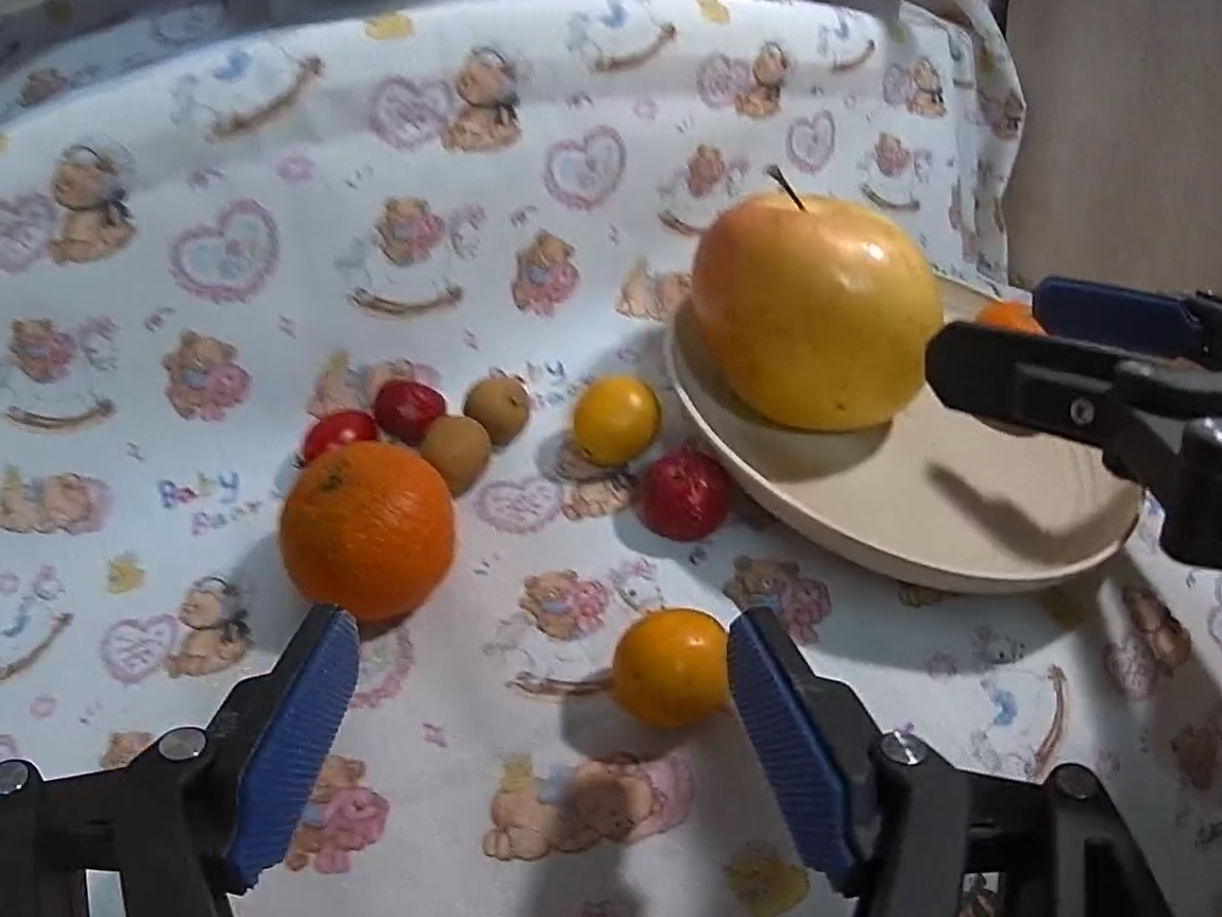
Operator: To land on the cream plate @ (938, 498), should the big yellow apple move up or down on screen?
a: down
b: up
Robot: a
Operator: Which side of the image would the red cherry tomato @ (354, 422) move toward on its way to the small yellow fruit @ (620, 418), the left or the right?
a: right
b: left
Robot: a
Operator: Robot gripper fingers open to 5 cm: is the small yellow fruit @ (620, 418) narrow enough to fit between them?
a: No
b: Yes
Robot: b
Operator: Which horizontal direction does the big yellow apple take toward the red cherry tomato @ (354, 422) in this image, right or left?
a: left
b: right
Robot: a
Operator: Is the cream plate @ (938, 498) on the right-hand or left-hand side of the red fruit @ (684, 498) in this picture?
a: left
b: right
Robot: b
Operator: Is the red fruit @ (684, 498) too wide for a 4.2 cm grip?
a: Yes
b: No
Robot: b
